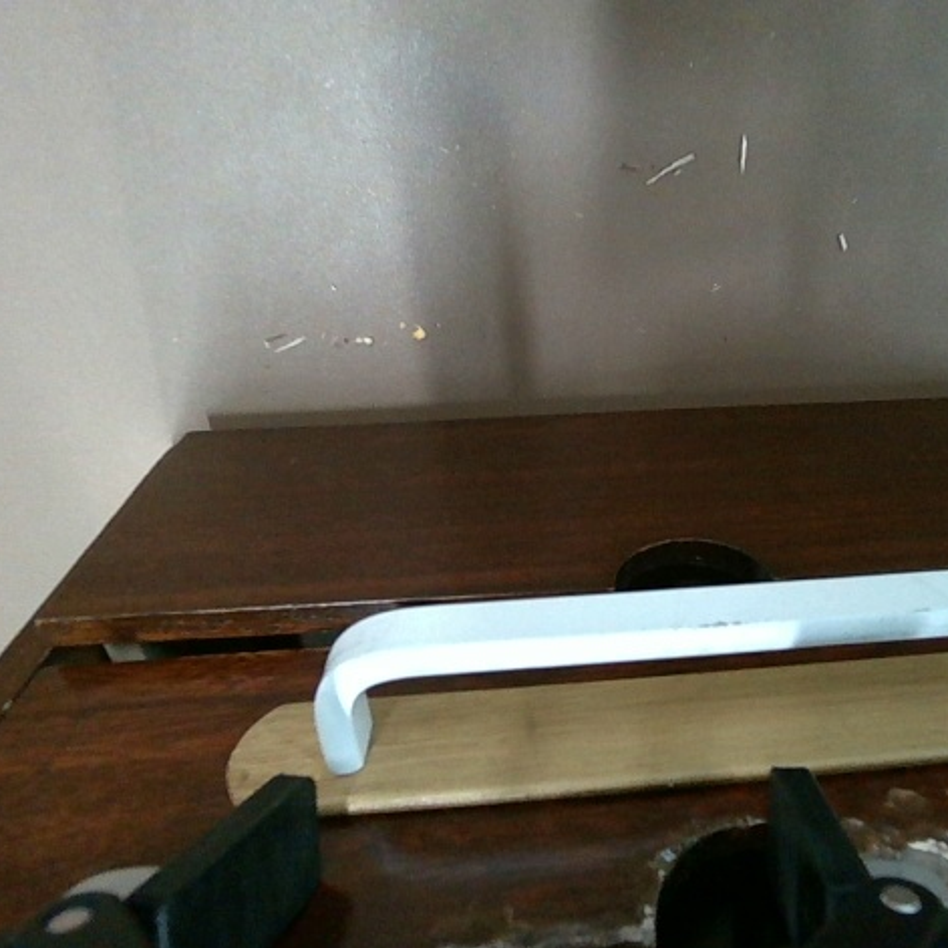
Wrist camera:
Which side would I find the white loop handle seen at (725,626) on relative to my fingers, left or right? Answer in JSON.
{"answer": "right"}

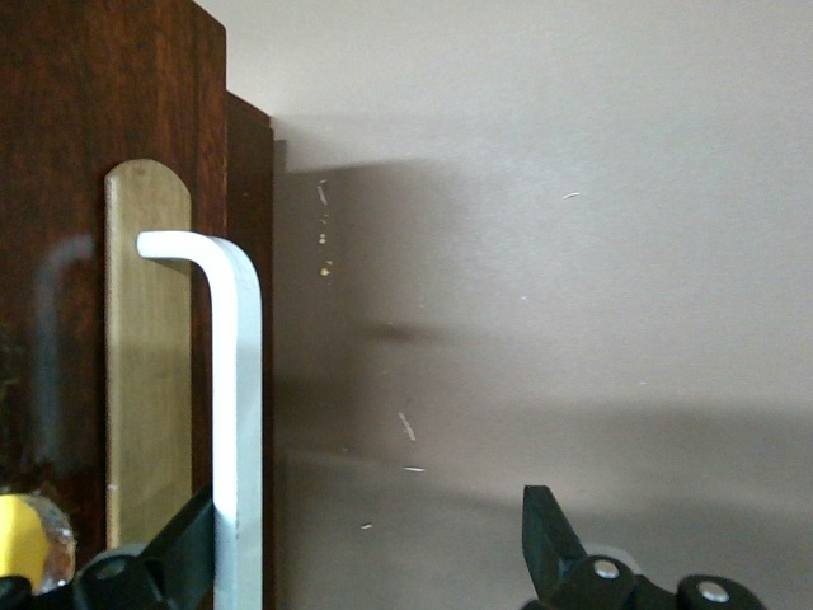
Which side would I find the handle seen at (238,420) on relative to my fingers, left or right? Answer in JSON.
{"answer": "left"}

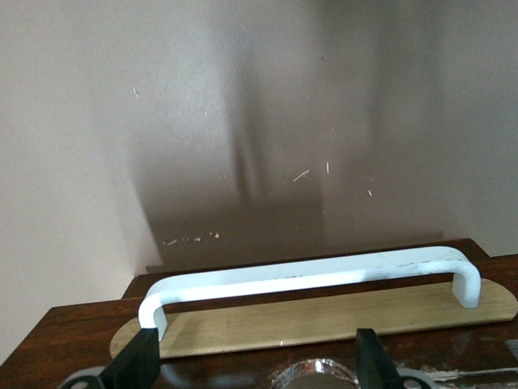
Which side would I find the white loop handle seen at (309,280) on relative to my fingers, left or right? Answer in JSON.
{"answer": "right"}

